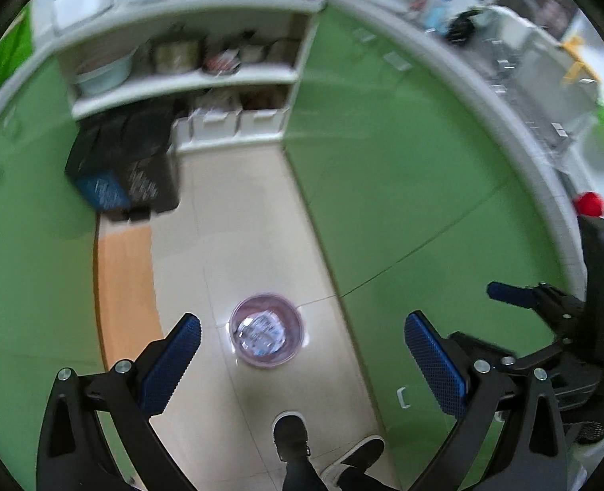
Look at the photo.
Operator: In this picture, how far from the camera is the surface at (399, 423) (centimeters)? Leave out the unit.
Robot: 61.1
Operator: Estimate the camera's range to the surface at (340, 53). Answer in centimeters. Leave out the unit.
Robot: 52.6
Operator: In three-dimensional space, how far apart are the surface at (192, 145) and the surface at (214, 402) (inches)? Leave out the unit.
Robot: 41.8
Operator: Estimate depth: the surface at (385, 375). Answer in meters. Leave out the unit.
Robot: 0.671
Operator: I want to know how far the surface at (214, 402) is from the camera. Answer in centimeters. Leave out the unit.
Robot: 67.1
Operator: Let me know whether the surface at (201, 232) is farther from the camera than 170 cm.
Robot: no
